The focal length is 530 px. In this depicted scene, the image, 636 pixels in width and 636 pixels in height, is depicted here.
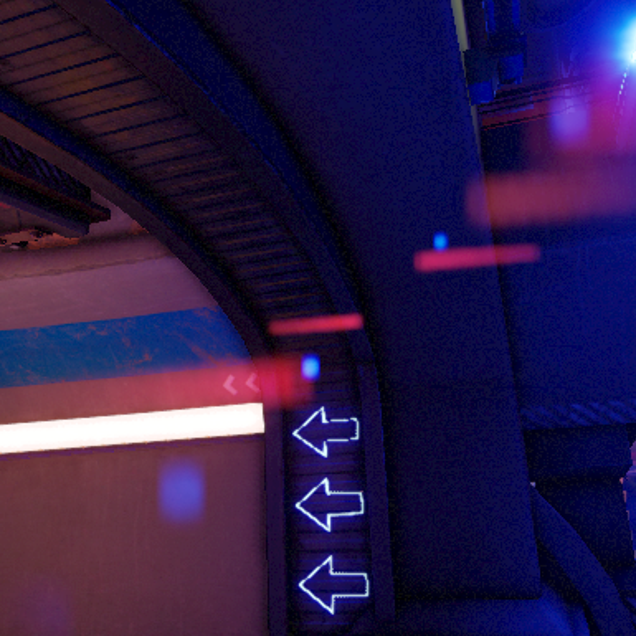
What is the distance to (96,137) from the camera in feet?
22.6

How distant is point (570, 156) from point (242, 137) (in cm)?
679

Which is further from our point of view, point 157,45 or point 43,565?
point 43,565

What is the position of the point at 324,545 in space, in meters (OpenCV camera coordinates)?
(0.19, 4.42, 10.56)

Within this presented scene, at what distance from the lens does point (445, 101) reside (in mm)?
6700

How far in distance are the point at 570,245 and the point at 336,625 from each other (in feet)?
27.6

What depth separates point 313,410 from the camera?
1113cm

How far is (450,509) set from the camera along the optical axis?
9.81 meters

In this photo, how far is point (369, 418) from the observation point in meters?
10.4

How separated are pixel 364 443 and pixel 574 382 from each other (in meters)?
4.95

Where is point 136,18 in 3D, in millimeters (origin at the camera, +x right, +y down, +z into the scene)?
(-1528, -2571, 4664)

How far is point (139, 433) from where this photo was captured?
13395 mm

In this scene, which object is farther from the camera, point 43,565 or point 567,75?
point 567,75

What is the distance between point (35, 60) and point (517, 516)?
965 cm

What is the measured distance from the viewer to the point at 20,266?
423 inches

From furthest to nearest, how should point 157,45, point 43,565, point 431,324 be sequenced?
point 43,565
point 431,324
point 157,45

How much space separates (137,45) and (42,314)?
8.30m

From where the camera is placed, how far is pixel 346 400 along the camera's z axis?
35.7ft

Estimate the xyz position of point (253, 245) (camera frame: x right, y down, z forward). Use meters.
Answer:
(-1.04, -1.24, 9.10)

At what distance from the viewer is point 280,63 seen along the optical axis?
6265 mm

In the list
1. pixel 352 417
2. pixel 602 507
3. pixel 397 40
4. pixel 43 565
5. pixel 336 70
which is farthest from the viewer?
pixel 43 565

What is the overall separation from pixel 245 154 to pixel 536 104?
77.0m
